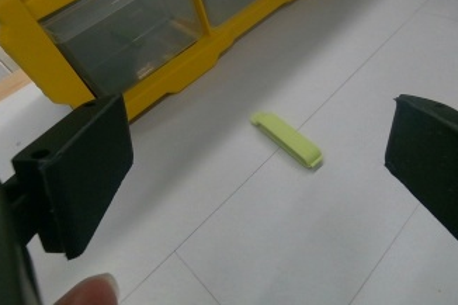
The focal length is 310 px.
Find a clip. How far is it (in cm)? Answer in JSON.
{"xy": [287, 139], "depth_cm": 21.3}
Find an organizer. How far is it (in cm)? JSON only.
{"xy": [115, 45], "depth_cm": 23.6}
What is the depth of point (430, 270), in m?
0.155
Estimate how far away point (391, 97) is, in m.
0.231
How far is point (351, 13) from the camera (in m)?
0.311
